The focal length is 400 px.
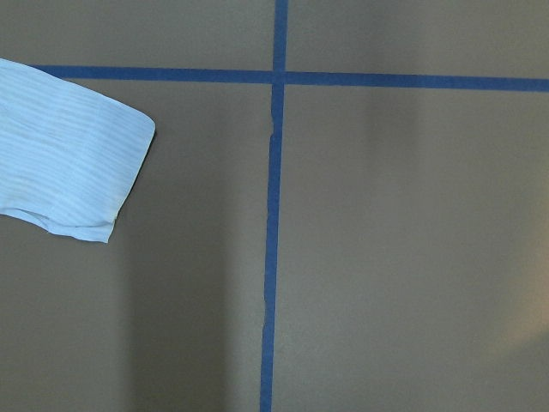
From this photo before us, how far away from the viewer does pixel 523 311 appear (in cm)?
32.4

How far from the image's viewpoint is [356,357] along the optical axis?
13.06 inches

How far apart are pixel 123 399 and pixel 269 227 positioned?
0.646ft

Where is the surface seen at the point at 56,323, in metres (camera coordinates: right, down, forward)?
(-0.187, 0.101, 0.338)

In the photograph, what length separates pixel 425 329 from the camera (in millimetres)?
328

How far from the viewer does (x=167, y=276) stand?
33.2 cm

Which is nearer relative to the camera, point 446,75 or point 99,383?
point 446,75

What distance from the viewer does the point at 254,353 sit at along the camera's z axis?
334 millimetres

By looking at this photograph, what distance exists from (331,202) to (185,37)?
0.176 metres

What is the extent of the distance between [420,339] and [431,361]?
0.021 metres

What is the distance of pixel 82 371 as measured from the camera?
341 millimetres

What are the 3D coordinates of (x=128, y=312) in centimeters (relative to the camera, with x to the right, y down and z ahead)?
(-12.5, 9.1, 33.5)

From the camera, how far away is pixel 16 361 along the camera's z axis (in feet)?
1.123

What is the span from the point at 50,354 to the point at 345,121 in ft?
1.045

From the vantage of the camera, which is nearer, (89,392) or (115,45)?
(115,45)

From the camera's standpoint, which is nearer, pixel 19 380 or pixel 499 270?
pixel 499 270

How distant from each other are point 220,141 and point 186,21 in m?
0.098

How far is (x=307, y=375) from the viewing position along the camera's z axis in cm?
33.4

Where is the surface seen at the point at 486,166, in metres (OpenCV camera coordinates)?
(0.168, -0.031, 0.316)

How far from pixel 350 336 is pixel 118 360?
0.649ft

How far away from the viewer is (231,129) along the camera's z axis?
12.62 inches
